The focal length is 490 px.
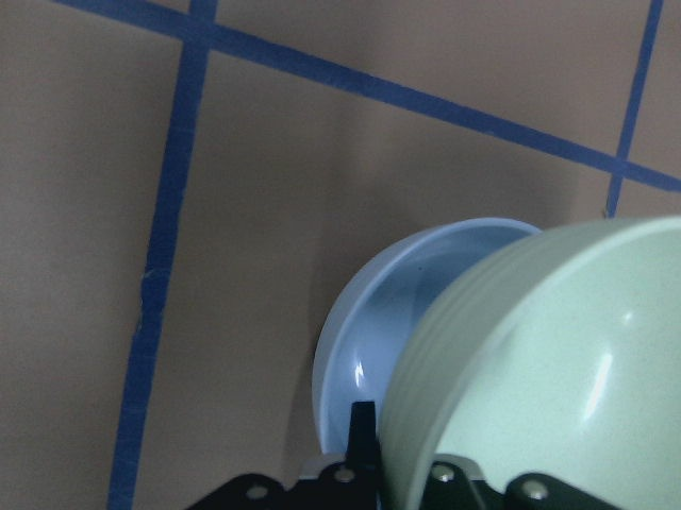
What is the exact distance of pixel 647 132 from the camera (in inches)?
11.54

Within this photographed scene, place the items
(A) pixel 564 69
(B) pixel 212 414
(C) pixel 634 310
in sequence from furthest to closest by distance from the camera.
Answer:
(A) pixel 564 69 > (B) pixel 212 414 > (C) pixel 634 310

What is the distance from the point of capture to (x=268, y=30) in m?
0.199

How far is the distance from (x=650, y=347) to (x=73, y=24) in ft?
0.740

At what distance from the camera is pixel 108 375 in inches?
7.65

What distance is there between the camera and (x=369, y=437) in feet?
0.442

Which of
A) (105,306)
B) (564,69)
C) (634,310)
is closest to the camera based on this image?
(634,310)

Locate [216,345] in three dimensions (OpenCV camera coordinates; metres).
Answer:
(-0.054, 0.038, 0.209)

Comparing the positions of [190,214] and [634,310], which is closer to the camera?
[634,310]

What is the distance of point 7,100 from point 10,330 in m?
0.082

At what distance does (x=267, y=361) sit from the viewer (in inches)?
8.58

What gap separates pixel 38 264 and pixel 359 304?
0.118m

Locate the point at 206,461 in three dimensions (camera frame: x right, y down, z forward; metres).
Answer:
(-0.059, 0.089, 0.215)

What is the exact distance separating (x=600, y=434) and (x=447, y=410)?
0.094 metres

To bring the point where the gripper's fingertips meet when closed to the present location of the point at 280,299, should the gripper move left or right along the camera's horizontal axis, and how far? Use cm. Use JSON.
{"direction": "left", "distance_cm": 4.0}

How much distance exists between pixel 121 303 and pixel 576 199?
0.786 feet

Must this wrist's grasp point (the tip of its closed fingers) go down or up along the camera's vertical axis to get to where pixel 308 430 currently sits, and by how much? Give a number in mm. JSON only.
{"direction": "down", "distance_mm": 24}

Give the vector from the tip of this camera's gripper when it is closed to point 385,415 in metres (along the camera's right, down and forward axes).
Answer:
(-0.001, -0.014, -0.025)

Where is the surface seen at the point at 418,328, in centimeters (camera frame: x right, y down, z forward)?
(2.2, 2.1, 14.1)

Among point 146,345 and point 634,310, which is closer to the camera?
point 634,310

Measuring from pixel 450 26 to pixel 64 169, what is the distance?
0.178m

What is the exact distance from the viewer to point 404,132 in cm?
22.9

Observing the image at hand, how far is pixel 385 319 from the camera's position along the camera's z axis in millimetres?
223

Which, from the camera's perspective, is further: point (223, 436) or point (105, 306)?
point (223, 436)

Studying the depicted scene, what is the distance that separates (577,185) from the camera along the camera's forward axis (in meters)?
0.277

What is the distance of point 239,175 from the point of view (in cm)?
20.3

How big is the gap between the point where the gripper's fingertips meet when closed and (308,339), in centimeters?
7.2
